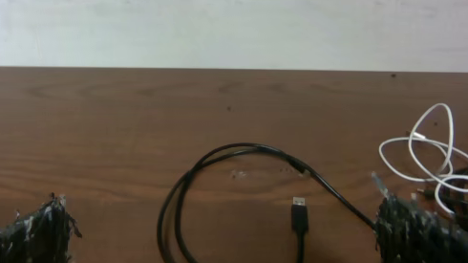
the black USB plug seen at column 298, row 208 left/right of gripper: right
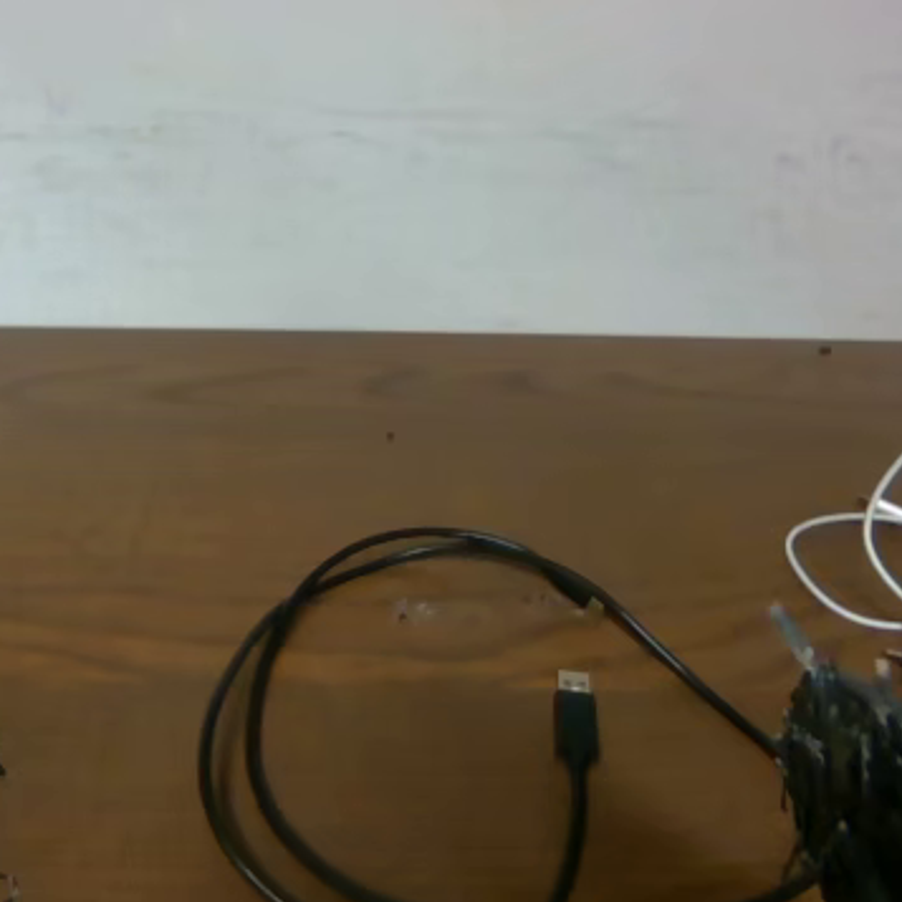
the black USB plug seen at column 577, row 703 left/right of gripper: right
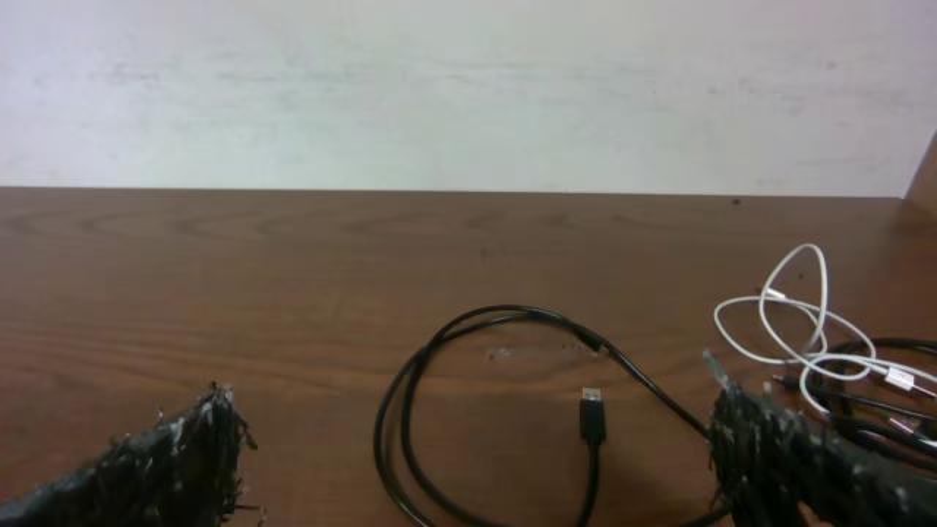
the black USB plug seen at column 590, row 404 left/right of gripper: right
